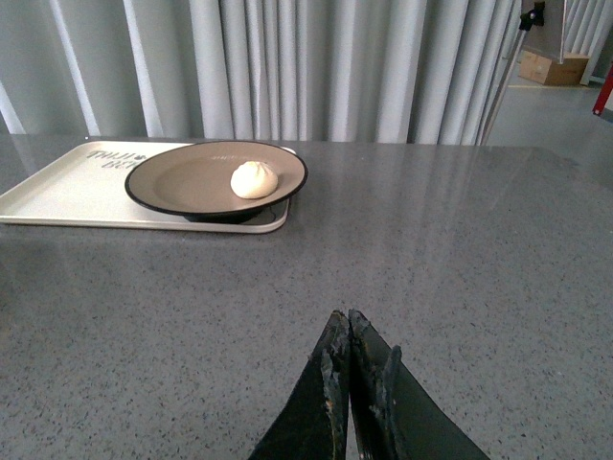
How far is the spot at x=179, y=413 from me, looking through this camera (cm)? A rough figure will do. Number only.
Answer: 26
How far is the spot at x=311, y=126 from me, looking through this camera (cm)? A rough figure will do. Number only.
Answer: 74
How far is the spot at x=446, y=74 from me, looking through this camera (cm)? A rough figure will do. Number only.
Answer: 68
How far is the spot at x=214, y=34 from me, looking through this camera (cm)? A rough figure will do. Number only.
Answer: 63
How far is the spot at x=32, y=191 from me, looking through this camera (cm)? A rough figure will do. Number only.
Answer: 53
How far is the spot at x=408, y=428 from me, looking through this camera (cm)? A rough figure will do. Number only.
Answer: 6
